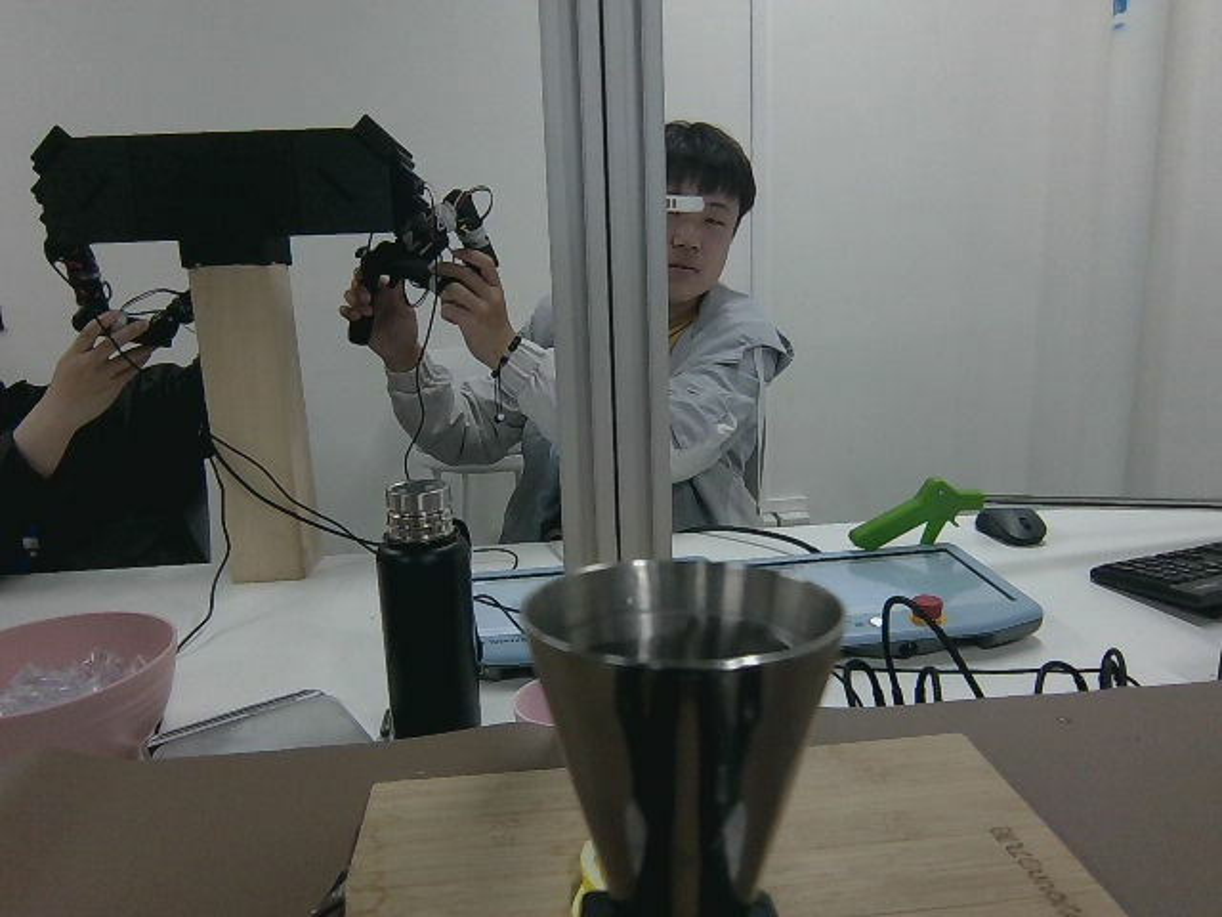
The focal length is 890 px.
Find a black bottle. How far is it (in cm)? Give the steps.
Position in the image: (426, 549)
Opposite edges: (383, 610), (473, 605)
Apparent span = sqrt((473 - 383)**2 + (610 - 605)**2) = 90 px
Real span ~ 6.7 cm
Distance from the camera = focal length * real span / apparent span = 890 * 6.7 / 90 = 66.3 cm
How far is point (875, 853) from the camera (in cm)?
40.8
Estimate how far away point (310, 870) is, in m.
0.434
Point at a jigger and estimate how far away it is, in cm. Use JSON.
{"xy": [680, 669], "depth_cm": 14.3}
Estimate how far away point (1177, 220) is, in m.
2.063
